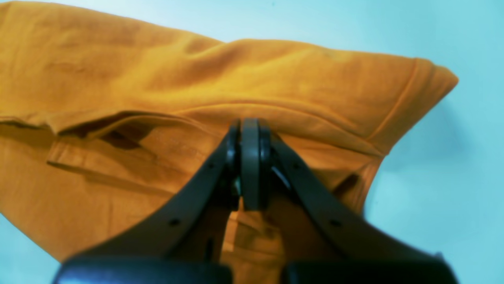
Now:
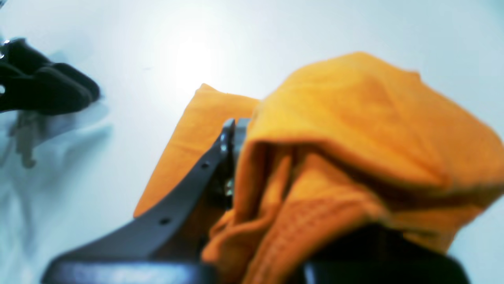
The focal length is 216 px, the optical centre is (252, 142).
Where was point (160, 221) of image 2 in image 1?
on the gripper
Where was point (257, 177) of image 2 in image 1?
moved
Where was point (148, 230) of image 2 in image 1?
on the gripper
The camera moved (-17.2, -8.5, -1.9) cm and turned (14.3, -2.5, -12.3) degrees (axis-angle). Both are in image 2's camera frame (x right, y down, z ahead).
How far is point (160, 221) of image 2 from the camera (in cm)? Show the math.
Match in image 1: it moves with the camera, so can't triangulate
Depth ≈ 6.0 cm
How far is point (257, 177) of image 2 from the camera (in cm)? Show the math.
Match in image 1: it moved, so can't triangulate
Depth ≈ 8.9 cm
